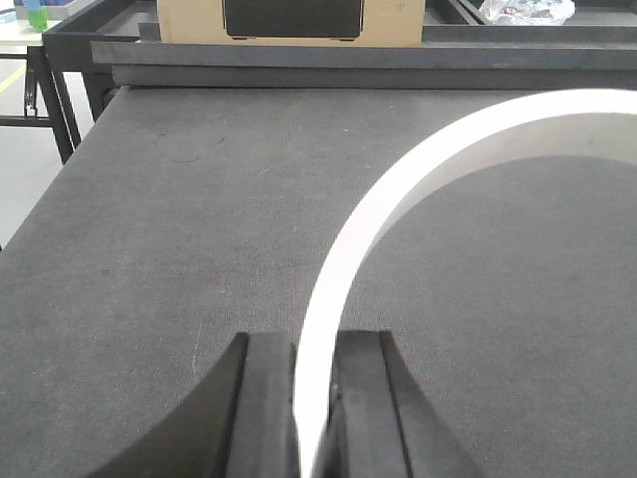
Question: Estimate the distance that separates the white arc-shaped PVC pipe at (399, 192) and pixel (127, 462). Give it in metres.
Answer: About 0.082 m.

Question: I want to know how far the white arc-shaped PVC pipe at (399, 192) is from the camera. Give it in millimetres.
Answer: About 124 mm.

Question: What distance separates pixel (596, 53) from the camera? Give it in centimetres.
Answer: About 92.8 cm.

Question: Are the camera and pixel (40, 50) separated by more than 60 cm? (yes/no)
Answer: Yes.

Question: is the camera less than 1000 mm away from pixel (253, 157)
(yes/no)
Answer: Yes.

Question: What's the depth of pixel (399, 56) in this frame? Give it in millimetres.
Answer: About 916 mm.

